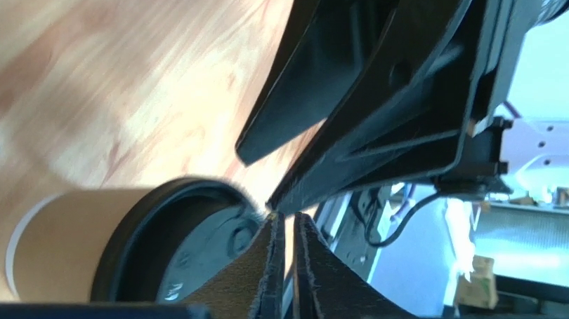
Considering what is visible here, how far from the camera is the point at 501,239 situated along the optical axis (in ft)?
13.746

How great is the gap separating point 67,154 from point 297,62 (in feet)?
0.409

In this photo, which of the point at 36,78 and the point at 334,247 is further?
the point at 334,247

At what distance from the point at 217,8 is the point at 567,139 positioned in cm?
34.0

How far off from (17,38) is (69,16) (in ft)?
0.094

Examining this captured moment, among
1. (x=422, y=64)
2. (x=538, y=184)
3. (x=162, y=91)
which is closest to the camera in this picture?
(x=422, y=64)

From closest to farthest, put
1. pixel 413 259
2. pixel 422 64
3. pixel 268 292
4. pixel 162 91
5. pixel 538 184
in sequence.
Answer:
pixel 268 292
pixel 422 64
pixel 162 91
pixel 538 184
pixel 413 259

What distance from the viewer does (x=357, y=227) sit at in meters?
0.514

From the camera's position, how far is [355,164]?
184mm

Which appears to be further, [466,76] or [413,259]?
[413,259]

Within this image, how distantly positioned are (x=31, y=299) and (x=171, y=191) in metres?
0.083

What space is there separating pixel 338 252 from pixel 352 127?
1.112 ft

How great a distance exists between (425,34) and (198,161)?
0.200 metres

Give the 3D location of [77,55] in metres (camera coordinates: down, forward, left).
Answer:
(-0.052, 0.227, 0.102)

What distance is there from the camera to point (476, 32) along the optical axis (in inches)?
5.35

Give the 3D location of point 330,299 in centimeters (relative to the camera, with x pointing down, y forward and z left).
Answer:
(2.5, 8.0, -0.8)

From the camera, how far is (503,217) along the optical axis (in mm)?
4273

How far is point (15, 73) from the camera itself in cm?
20.3

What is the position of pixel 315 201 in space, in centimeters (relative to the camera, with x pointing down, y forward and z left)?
(1.8, 19.1, -1.3)

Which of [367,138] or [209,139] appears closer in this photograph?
[367,138]

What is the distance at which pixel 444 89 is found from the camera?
0.525 feet

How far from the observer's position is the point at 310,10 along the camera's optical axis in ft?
0.573

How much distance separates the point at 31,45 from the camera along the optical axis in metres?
0.208
